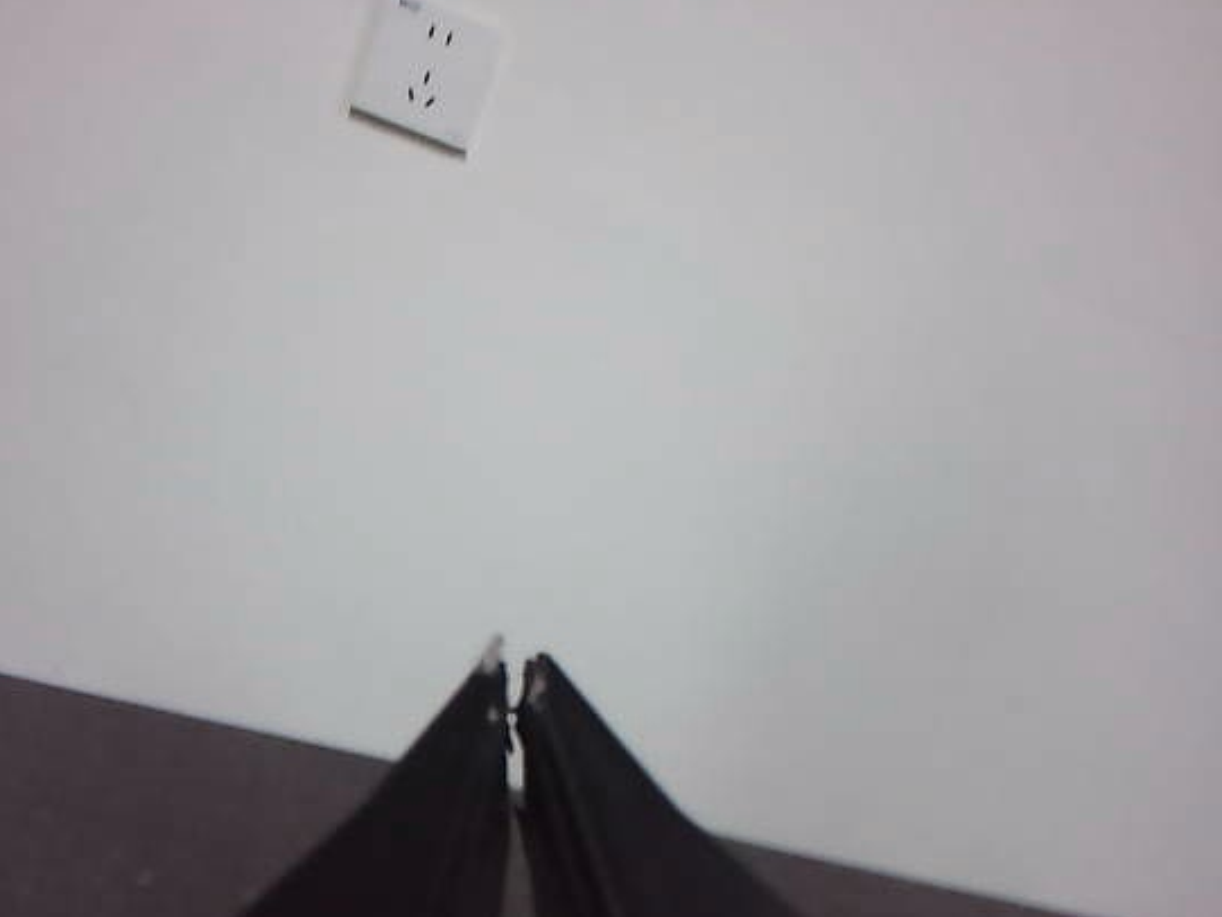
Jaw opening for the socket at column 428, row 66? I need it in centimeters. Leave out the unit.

9.1

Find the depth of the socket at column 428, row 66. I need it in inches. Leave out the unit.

27.8

